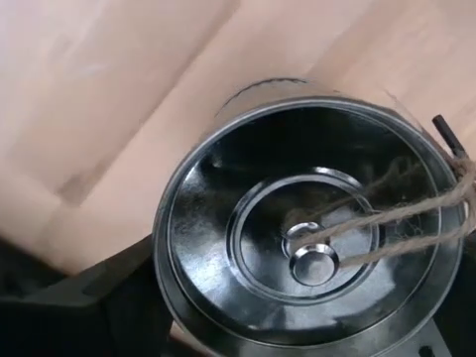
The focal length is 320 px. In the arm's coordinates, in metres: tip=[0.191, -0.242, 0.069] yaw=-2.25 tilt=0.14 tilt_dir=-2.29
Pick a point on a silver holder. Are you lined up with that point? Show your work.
Silver holder: pixel (314, 266)
Where the gripper would land: (302, 237)
Error right in the picture ≈ -0.004 m
Error up in the picture ≈ 0.010 m (measured parallel to the ground, though from here the point appears below the landing spot)
Picture right, in the arm's axes = (cos(yaw), sin(yaw)) = (cos(-2.25), sin(-2.25)) = (-0.628, -0.778)
Picture up, in the arm's axes = (-sin(yaw), cos(yaw)) = (0.778, -0.628)
Move = error right * picture right + error up * picture up = -0.004 * (-0.628, -0.778) + 0.010 * (0.778, -0.628) = (0.010, -0.003) m
Goal = tip + move = (0.191, -0.242) + (0.010, -0.003) = (0.201, -0.245) m
Distance to move = sqrt(0.010^2 + (-0.003)^2) = 0.010 m
Lined up (within 0.02 m)? 0.010 < 0.02, so yes
